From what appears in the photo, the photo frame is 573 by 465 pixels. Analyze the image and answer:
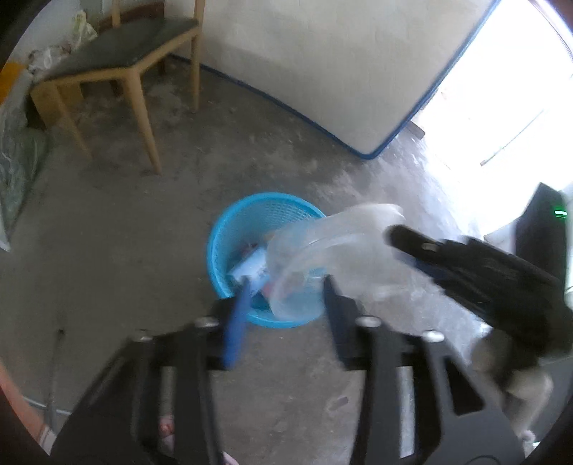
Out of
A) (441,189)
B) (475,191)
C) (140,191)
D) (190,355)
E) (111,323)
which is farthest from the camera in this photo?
(475,191)

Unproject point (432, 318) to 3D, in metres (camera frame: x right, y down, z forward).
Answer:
(0.562, 0.355, 0.668)

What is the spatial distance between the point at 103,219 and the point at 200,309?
415 millimetres

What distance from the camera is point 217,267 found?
35.6cm

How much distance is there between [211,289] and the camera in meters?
0.53

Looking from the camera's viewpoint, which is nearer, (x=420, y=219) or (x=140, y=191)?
(x=140, y=191)

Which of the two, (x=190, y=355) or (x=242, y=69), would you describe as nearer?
(x=190, y=355)

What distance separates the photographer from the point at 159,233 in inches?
21.29

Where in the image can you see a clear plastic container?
(322, 250)

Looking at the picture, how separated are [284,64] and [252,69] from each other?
16.8 cm

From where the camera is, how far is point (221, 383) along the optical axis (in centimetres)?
43.3

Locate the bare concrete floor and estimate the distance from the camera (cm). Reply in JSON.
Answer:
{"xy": [107, 233], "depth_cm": 49.0}

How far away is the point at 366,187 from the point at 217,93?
0.76 m

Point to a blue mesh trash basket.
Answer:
(229, 229)

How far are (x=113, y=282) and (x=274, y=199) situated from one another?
498 mm

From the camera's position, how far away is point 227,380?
441 millimetres

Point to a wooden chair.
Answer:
(122, 61)

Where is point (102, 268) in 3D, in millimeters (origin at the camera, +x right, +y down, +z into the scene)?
(-525, 117, 449)

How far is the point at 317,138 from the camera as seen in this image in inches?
32.84

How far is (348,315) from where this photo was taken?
87 mm

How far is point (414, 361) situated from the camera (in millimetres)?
66

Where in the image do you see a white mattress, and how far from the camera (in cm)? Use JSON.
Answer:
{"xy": [322, 64], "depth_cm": 62.8}
